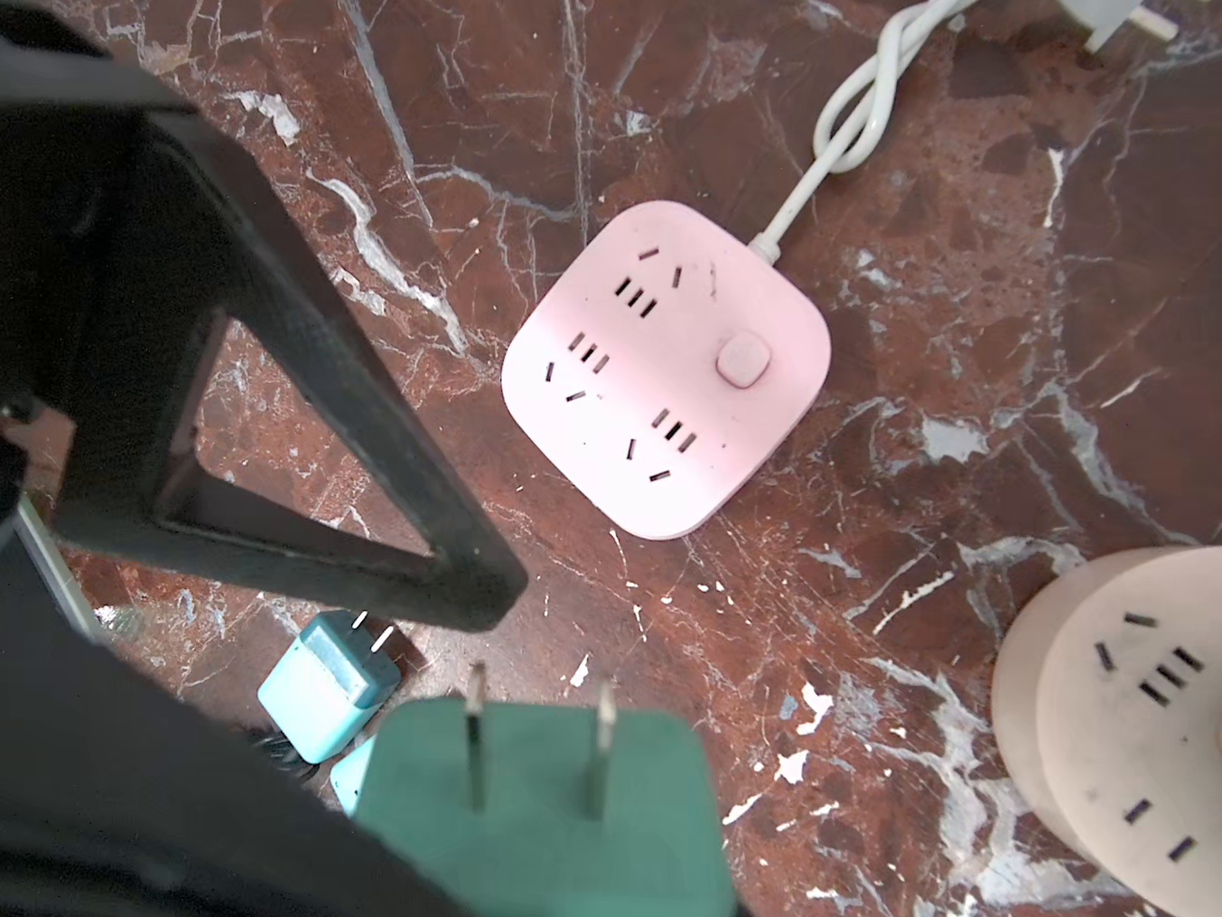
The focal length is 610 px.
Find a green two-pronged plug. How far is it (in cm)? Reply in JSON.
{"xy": [551, 858], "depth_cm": 6.2}
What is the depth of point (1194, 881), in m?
0.169
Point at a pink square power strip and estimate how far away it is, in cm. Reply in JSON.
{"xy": [668, 365], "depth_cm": 21.9}
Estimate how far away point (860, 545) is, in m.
0.224
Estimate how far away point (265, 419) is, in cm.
30.1
